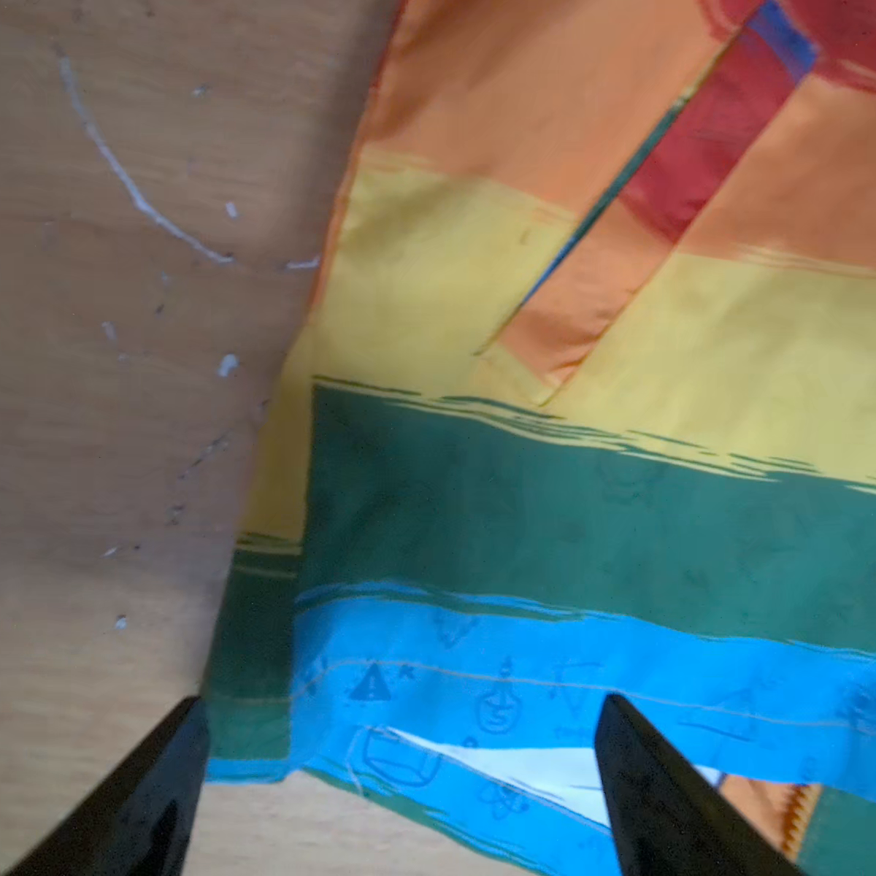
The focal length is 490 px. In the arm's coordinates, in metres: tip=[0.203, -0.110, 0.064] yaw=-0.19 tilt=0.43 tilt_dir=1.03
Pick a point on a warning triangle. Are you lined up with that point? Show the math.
Warning triangle: pixel (369, 682)
Going straight down, the gripper lands at: (354, 609)
Error right in the image ~ 0.004 m
Error up in the image ~ -0.022 m
Image right, in the arm's axes = (cos(yaw), sin(yaw)) = (cos(-0.19), sin(-0.19)) = (0.982, -0.189)
Image up, in the arm's axes = (-sin(yaw), cos(yaw)) = (0.189, 0.982)
Move = error right * image right + error up * image up = 0.004 * (0.982, -0.189) + (-0.022) * (0.189, 0.982) = (0.000, -0.022) m
Target = tip + move = (0.203, -0.110) + (0.000, -0.022) = (0.203, -0.132) m
Length of the move = sqrt(0.000**2 + (-0.022)**2) = 0.022 m
Lined up (within 0.02 m)? 0.022 >= 0.02, so no
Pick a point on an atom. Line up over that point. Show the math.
Atom: pixel (503, 799)
Going straight down, the gripper lands at: (354, 609)
Error right in the image ~ 0.048 m
Error up in the image ~ -0.063 m
Image right, in the arm's axes = (cos(yaw), sin(yaw)) = (cos(-0.19), sin(-0.19)) = (0.982, -0.189)
Image up, in the arm's axes = (-sin(yaw), cos(yaw)) = (0.189, 0.982)
Move = error right * image right + error up * image up = 0.048 * (0.982, -0.189) + (-0.063) * (0.189, 0.982) = (0.035, -0.071) m
Target = tip + move = (0.203, -0.110) + (0.035, -0.071) = (0.238, -0.181) m
Length of the move = sqrt(0.035**2 + (-0.071)**2) = 0.079 m
Lined up before moving (within 0.02 m)? 0.079 >= 0.02, so no
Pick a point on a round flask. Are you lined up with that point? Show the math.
Round flask: pixel (496, 708)
Going straight down, the gripper lands at: (354, 609)
Error right in the image ~ 0.044 m
Error up in the image ~ -0.031 m
Image right, in the arm's axes = (cos(yaw), sin(yaw)) = (cos(-0.19), sin(-0.19)) = (0.982, -0.189)
Image up, in the arm's axes = (-sin(yaw), cos(yaw)) = (0.189, 0.982)
Move = error right * image right + error up * image up = 0.044 * (0.982, -0.189) + (-0.031) * (0.189, 0.982) = (0.037, -0.039) m
Target = tip + move = (0.203, -0.110) + (0.037, -0.039) = (0.240, -0.149) m
Length of the move = sqrt(0.037**2 + (-0.039)**2) = 0.054 m
Lined up (within 0.02 m)? 0.054 >= 0.02, so no
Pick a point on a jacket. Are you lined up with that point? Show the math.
Jacket: pixel (636, 522)
Going straight down, the gripper lands at: (354, 609)
Error right in the image ~ 0.083 m
Error up in the image ~ 0.024 m
Image right, in the arm's axes = (cos(yaw), sin(yaw)) = (cos(-0.19), sin(-0.19)) = (0.982, -0.189)
Image up, in the arm's axes = (-sin(yaw), cos(yaw)) = (0.189, 0.982)
Move = error right * image right + error up * image up = 0.083 * (0.982, -0.189) + 0.024 * (0.189, 0.982) = (0.086, 0.008) m
Target = tip + move = (0.203, -0.110) + (0.086, 0.008) = (0.289, -0.102) m
Length of the move = sqrt(0.086**2 + 0.008**2) = 0.086 m
Lined up (within 0.02 m)? 0.086 >= 0.02, so no
